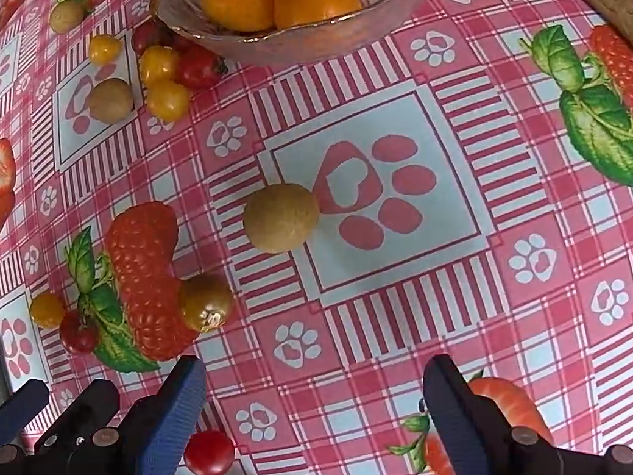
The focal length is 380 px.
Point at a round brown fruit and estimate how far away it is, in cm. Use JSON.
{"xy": [280, 216], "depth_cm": 12.7}
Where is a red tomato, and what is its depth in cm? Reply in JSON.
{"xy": [209, 455], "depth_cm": 14.1}
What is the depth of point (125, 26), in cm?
17.7
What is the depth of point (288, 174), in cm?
14.9
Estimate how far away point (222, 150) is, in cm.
15.6
